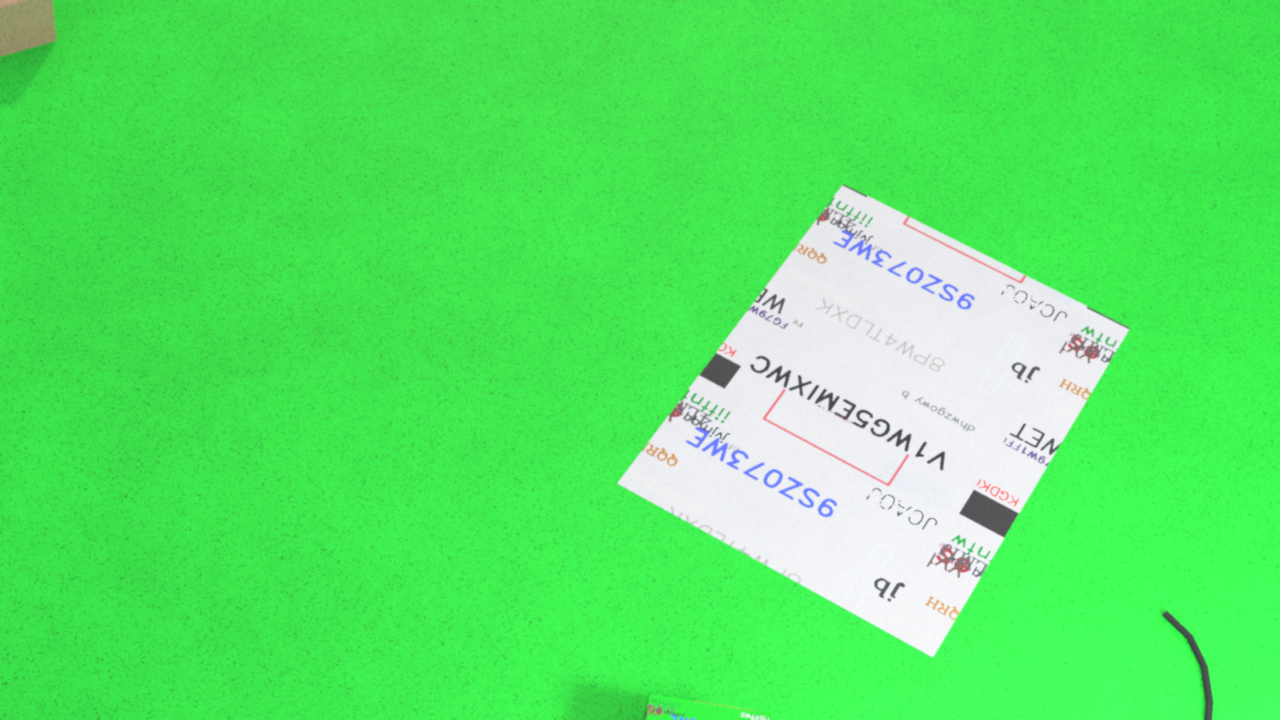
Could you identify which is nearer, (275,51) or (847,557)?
(847,557)

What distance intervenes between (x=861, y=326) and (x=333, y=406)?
0.338m

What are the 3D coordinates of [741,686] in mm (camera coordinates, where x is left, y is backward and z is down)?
(-57, -1310, 182)

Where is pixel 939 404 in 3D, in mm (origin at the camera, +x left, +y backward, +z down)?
(-185, -1452, 28)

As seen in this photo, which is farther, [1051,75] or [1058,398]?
[1051,75]

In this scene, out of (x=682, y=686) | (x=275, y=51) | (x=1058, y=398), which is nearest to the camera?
(x=682, y=686)

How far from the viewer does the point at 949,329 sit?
4.892ft

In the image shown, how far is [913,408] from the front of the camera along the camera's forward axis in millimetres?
1448

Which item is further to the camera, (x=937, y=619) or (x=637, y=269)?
(x=637, y=269)

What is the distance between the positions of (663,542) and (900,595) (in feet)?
0.462

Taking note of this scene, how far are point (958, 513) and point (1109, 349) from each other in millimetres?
175

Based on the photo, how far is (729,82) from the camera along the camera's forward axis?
1.606m

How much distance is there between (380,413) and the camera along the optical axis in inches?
54.98

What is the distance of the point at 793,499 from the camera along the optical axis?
1.393 metres

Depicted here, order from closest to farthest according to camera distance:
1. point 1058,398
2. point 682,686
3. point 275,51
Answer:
1. point 682,686
2. point 1058,398
3. point 275,51

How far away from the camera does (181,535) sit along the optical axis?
4.353ft

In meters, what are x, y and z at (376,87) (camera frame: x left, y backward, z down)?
(0.175, -1.563, -0.181)

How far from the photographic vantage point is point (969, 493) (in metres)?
1.412

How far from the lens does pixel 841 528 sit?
138.5 cm

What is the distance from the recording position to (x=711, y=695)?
1.304 metres

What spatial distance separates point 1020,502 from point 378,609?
0.392 metres

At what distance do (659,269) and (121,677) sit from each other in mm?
435

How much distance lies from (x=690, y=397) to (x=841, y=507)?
0.116 m
